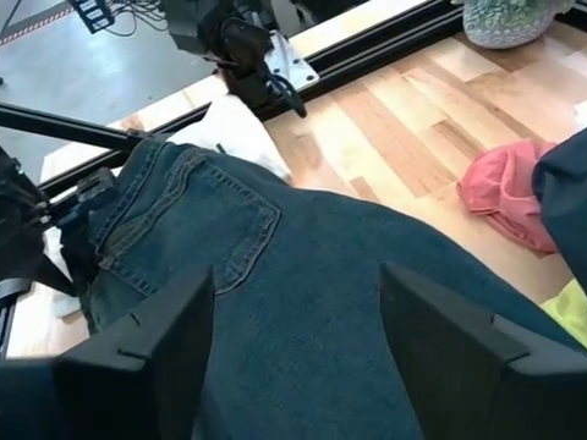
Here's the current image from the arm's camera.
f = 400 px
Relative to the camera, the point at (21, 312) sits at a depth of 42.4 centimeters.
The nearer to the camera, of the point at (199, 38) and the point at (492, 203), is the point at (492, 203).
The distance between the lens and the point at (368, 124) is 46.2 centimeters.
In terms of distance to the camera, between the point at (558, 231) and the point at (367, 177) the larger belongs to the point at (367, 177).
